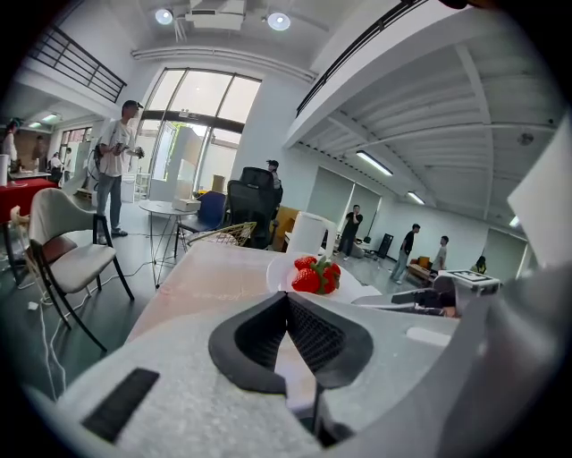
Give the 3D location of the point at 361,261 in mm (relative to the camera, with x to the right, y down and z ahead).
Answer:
(2503, 1167, 4087)

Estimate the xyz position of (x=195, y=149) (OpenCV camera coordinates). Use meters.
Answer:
(-2.193, -1.853, 2.619)

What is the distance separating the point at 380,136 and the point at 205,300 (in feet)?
10.874

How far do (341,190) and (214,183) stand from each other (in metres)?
4.053

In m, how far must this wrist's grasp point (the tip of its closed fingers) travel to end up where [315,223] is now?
0.438

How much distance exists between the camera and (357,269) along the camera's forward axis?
342.6 centimetres

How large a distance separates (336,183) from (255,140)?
2.946 meters

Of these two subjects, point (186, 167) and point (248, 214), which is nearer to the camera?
point (248, 214)

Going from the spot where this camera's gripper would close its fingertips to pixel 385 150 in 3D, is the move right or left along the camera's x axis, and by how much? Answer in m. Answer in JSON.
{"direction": "right", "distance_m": 2.132}

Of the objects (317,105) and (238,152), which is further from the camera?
(238,152)

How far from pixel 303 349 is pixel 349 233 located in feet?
13.706

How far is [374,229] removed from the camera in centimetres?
543.9

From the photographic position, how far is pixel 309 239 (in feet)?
1.785

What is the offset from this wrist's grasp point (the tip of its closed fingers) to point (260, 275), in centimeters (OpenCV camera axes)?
(-10.6, 13.2, 37.6)

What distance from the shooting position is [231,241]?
1073 mm

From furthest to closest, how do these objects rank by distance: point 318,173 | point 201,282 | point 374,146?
point 318,173 → point 374,146 → point 201,282

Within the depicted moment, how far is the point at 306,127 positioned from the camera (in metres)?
2.241

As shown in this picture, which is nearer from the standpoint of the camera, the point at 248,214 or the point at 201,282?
the point at 201,282

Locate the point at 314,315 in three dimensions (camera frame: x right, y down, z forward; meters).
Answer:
(0.017, 0.053, 0.071)

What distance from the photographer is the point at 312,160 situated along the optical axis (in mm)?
3856

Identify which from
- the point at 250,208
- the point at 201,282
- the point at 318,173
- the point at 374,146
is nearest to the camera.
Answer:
the point at 201,282

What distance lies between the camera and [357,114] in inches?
67.48

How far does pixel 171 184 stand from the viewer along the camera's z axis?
2147mm

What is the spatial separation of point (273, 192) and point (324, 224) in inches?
32.05

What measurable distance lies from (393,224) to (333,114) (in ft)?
17.603

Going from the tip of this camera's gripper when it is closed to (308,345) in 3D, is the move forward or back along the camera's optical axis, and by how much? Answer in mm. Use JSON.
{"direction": "back", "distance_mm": 37}

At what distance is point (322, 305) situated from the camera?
8.1 cm
